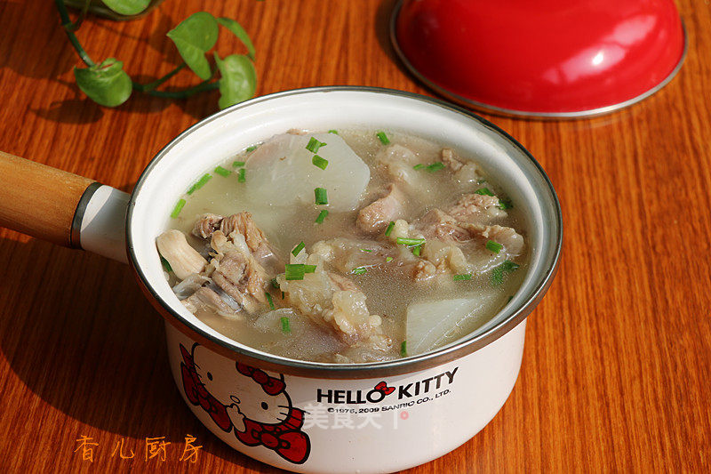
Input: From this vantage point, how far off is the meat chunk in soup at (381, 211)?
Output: 49.8 centimeters
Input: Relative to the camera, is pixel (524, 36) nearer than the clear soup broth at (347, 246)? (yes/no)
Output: no
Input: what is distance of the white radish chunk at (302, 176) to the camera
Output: 51.0 centimeters
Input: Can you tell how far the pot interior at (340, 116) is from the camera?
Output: 53.1 centimeters
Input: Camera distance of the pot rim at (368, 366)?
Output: 41.5 centimeters
